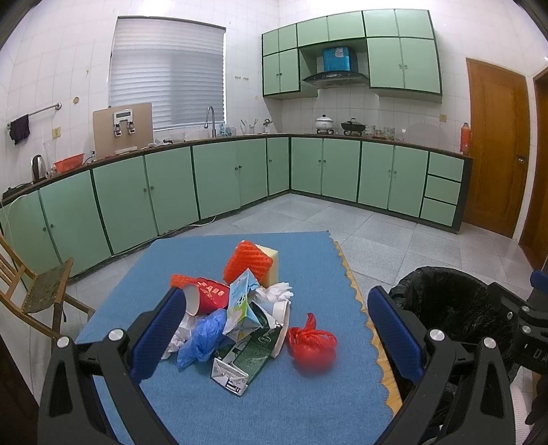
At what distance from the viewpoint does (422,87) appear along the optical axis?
1.502 metres

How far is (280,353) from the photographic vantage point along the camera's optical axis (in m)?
0.285

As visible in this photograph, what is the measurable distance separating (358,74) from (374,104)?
0.536 metres

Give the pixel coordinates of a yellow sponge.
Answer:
(272, 268)

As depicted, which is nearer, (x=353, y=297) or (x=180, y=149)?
(x=353, y=297)

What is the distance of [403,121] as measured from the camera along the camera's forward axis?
6.944 feet

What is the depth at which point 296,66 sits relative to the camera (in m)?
2.315

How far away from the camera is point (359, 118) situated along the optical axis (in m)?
2.470

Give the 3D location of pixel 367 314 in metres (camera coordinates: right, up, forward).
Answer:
(0.165, -0.162, 0.343)

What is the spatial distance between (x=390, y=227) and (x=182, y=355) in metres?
2.009

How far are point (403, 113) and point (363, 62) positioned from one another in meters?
0.848

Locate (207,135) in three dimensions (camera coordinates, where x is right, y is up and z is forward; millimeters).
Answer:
(-690, 898, 2079)

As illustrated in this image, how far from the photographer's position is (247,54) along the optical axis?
7.850ft

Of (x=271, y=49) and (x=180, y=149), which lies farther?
(x=271, y=49)

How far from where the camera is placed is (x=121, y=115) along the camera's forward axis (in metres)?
1.320

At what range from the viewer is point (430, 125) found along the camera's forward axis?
1912 mm

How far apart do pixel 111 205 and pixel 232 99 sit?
6.442ft

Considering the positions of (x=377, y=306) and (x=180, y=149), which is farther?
(x=180, y=149)
